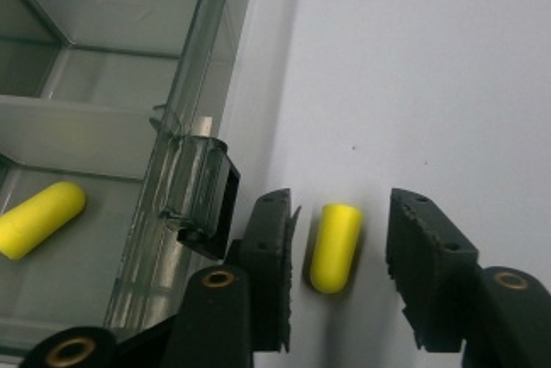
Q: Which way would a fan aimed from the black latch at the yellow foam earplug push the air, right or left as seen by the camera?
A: Right.
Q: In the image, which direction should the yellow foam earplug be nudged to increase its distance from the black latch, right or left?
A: Right.
